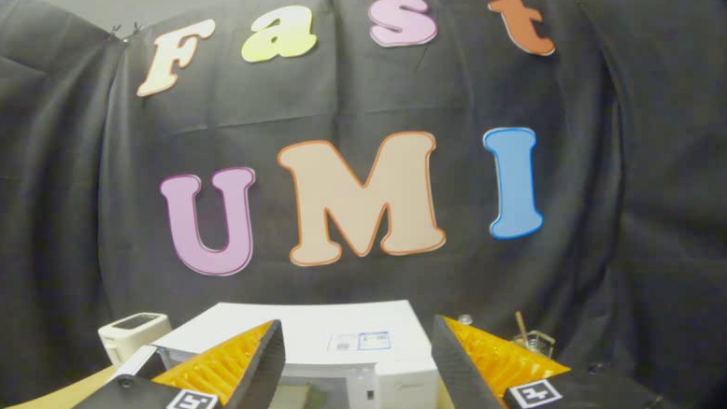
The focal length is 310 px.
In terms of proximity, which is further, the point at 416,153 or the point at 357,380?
the point at 416,153

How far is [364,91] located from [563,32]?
0.73 m

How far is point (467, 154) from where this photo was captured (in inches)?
25.87

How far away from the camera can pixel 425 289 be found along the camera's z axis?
649mm

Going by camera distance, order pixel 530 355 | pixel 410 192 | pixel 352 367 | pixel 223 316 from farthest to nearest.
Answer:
1. pixel 410 192
2. pixel 223 316
3. pixel 352 367
4. pixel 530 355

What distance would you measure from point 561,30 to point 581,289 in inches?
36.23

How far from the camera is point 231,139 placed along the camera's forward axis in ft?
2.20

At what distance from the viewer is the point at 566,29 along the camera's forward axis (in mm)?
643

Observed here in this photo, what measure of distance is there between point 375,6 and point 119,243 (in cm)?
108.0

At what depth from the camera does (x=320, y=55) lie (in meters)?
0.68

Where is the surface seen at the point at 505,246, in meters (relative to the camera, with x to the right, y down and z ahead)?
(0.340, 0.117, 0.654)

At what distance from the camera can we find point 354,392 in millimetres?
311

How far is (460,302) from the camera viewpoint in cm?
65.0

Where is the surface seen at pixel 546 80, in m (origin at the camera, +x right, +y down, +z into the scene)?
(0.518, -0.387, 0.655)

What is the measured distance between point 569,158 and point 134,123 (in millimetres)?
1244

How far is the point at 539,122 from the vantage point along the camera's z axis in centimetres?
65.6

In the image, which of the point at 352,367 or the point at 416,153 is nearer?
the point at 352,367

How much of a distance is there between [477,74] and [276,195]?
60.8 cm

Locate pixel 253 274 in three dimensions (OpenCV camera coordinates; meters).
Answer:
(-0.258, 0.189, 0.656)

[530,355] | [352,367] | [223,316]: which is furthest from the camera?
[223,316]

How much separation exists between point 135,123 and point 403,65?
78.6 centimetres

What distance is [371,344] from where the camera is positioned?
1.202 ft

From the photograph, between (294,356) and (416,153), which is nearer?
(294,356)
